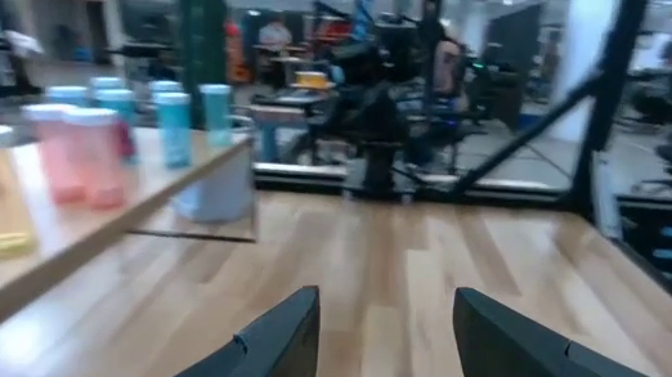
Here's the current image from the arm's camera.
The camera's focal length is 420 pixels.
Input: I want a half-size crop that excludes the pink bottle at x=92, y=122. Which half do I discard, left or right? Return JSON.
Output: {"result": "left"}
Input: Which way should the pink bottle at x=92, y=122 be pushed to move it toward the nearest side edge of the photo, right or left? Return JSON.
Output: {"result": "left"}
